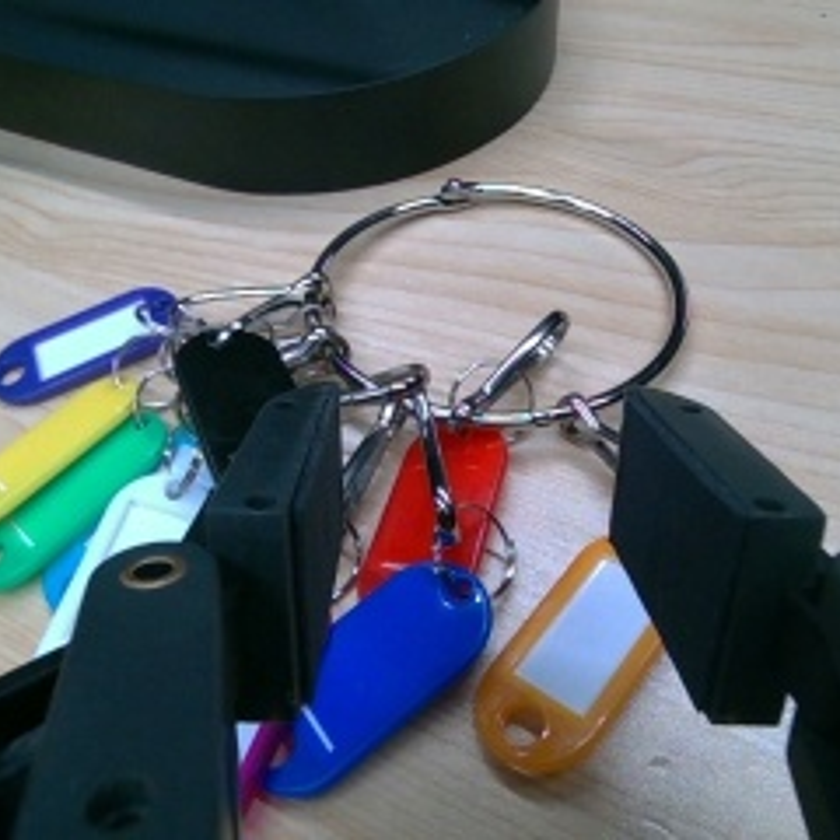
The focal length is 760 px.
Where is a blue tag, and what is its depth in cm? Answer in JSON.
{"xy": [407, 638], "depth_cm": 12.3}
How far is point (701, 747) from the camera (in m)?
0.120
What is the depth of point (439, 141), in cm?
21.1
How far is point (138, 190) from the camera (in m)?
0.221
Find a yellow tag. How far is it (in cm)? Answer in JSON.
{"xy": [92, 411], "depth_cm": 16.1}
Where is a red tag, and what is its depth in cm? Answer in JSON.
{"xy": [474, 446], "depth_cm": 14.9}
